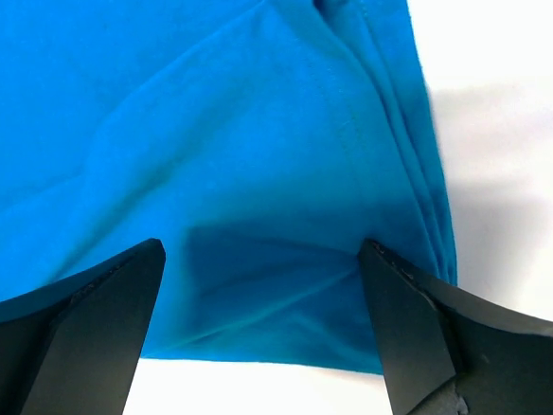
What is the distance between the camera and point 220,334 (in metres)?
0.169

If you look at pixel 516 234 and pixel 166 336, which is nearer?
pixel 516 234

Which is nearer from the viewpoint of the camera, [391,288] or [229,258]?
[391,288]

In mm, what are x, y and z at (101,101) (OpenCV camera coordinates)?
(-74, -45, 157)

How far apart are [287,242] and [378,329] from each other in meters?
0.047

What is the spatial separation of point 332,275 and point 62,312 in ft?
0.323

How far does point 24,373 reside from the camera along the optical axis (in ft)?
0.224

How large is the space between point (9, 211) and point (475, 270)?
21.6 centimetres

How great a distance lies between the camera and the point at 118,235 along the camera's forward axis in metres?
0.170

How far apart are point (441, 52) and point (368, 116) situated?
30 mm

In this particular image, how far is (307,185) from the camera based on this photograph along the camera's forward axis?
139 millimetres

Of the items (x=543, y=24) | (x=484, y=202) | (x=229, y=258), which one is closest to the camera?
(x=543, y=24)

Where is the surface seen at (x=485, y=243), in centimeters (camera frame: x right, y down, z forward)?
(7.7, 1.3, 13.6)

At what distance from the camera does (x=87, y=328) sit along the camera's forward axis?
9.1 cm

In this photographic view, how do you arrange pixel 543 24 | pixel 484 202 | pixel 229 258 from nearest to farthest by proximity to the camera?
pixel 543 24, pixel 484 202, pixel 229 258

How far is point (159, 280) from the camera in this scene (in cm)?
14.5

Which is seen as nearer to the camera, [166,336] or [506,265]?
[506,265]

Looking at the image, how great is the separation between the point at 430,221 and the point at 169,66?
0.114m

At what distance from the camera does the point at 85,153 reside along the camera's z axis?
0.542ft

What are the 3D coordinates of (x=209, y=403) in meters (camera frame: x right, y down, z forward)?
(-0.036, 0.105, 0.197)

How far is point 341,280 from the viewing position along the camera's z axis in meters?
0.151

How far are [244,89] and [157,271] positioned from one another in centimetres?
7.7

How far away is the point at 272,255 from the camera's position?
0.154 metres
